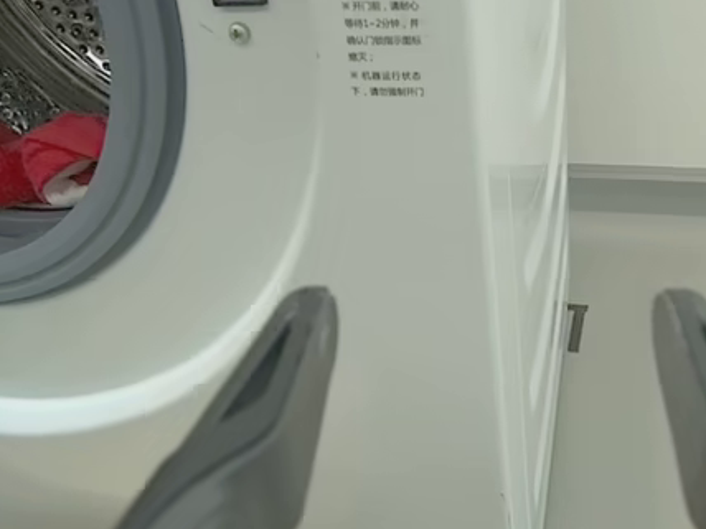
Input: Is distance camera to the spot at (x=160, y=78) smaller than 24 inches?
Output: Yes
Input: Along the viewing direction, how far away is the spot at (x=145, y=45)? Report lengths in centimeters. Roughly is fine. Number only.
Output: 32
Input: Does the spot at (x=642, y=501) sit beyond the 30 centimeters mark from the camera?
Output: Yes
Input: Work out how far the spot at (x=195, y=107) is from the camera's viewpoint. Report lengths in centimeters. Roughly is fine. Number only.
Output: 34
